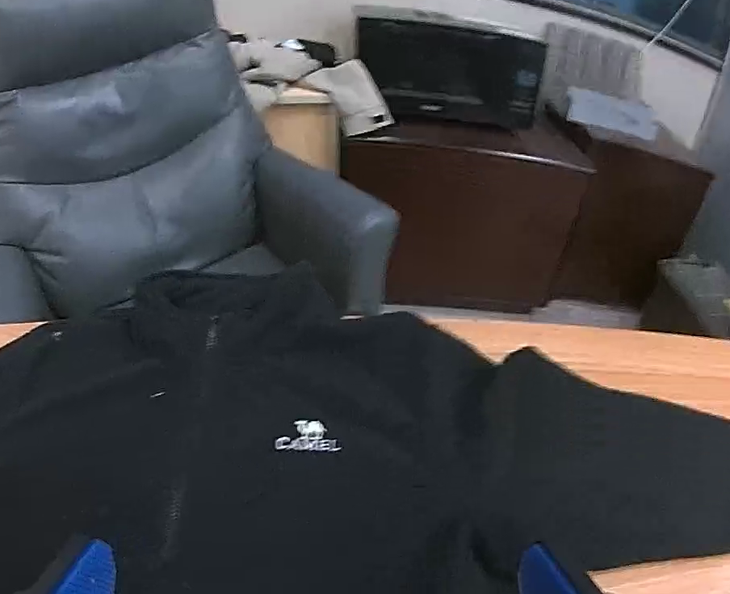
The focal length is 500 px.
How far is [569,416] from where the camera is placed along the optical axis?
403 millimetres

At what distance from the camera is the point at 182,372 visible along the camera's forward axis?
0.415 meters

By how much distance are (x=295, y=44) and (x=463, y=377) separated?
108.0cm

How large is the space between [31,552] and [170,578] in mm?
121

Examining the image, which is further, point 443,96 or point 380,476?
point 443,96

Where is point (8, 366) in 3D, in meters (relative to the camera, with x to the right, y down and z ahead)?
(-0.362, 0.055, 0.411)

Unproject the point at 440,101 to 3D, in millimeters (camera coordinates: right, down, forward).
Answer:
(211, -543, 1290)

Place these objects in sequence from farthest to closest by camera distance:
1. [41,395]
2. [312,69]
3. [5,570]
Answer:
1. [312,69]
2. [41,395]
3. [5,570]

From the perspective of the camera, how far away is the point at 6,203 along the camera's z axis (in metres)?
0.769

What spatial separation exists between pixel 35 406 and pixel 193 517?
0.202 m

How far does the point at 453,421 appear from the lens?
1.286 ft

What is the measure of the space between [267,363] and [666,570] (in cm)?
38.4

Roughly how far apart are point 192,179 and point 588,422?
0.826 meters

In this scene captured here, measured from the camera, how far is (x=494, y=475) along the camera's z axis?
0.354 m

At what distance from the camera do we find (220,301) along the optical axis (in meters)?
0.485

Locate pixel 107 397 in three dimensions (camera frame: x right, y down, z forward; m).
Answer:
(-0.227, 0.082, 0.392)

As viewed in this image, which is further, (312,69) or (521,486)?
(312,69)

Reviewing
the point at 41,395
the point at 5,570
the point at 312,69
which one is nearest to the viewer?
the point at 5,570

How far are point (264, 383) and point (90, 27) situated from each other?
73.3 cm

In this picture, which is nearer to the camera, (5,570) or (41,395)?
(5,570)

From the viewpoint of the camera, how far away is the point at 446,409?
401mm

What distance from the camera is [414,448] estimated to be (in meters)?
0.370

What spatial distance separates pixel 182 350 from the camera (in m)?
0.434
